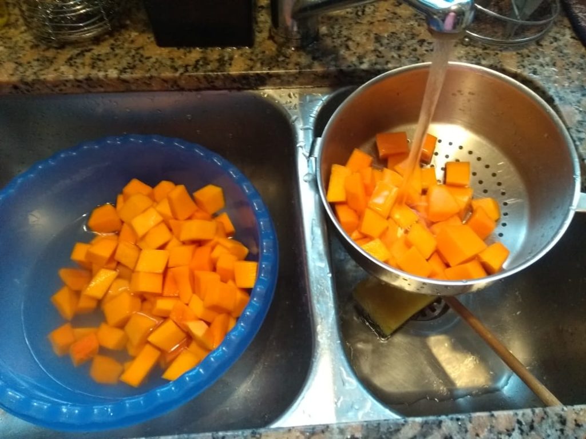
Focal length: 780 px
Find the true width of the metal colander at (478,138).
The span of the metal colander at (478,138) from edge to edge is 23.5 centimetres.
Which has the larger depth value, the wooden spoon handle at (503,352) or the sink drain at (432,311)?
Comparing how far the wooden spoon handle at (503,352) and the sink drain at (432,311) are from the camera, the farther is the sink drain.
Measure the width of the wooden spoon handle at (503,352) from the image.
The true width of the wooden spoon handle at (503,352) is 1.0 centimetres.
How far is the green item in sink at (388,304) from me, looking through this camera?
The range from the camera to the green item in sink at (388,304) is 81.3 centimetres.
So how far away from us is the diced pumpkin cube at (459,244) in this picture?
The diced pumpkin cube at (459,244) appears at a camera distance of 73.3 centimetres.
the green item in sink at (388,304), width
To fit around the green item in sink at (388,304), the fingers should spread 7.1 centimetres.
